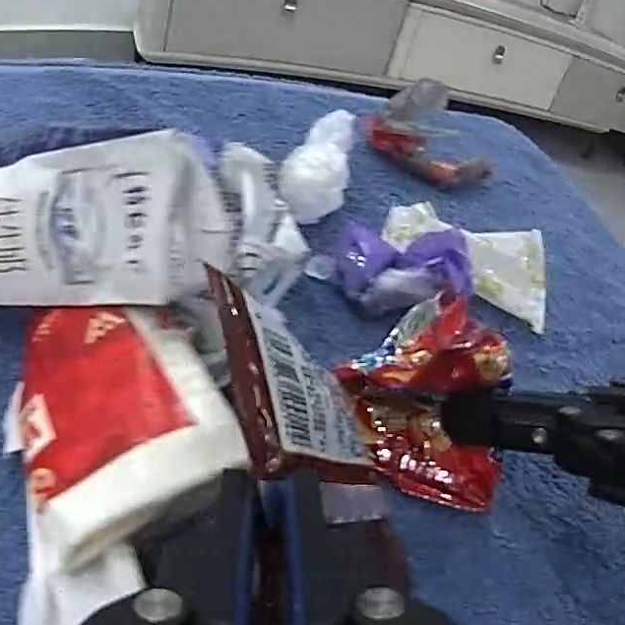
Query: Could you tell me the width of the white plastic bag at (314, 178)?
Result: 35 mm.
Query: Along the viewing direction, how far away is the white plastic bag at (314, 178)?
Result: 310 mm.
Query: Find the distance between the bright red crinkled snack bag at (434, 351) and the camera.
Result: 197 mm.
